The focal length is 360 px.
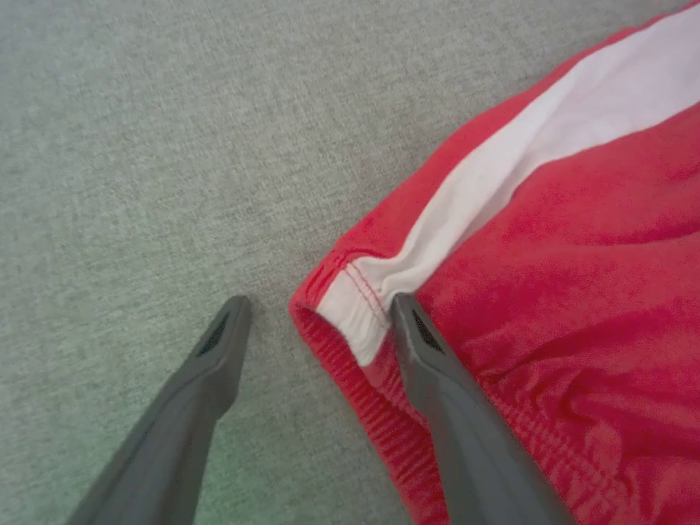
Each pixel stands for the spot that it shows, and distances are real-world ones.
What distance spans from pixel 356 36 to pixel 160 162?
0.083 metres

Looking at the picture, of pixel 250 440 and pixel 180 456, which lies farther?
pixel 250 440

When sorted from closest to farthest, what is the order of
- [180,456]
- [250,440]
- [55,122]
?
[180,456] < [250,440] < [55,122]

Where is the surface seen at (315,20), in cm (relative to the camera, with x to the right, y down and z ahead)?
(-1.3, -9.0, 13.4)

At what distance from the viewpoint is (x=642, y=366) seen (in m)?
0.093

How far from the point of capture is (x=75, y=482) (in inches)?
3.37

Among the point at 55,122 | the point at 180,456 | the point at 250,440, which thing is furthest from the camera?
the point at 55,122

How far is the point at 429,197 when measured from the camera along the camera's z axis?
10.8 cm

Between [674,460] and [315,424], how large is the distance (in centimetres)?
9.3

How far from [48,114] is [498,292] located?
15.3 centimetres

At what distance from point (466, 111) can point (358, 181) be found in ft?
0.154

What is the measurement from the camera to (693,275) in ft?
0.324

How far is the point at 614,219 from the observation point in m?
0.108

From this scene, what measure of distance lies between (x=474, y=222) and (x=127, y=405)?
111mm

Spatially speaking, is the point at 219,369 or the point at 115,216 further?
the point at 115,216

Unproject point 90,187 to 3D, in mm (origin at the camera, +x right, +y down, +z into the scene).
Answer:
(-81, -23, 107)

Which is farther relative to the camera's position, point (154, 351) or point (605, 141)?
point (605, 141)

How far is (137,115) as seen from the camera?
0.116m

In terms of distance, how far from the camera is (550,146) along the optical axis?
119 mm

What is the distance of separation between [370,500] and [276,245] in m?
0.076

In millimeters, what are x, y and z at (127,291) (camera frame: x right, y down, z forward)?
(-64, 8, 99)

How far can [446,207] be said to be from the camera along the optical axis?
0.352 feet

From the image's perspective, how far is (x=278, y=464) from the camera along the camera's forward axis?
3.62 inches
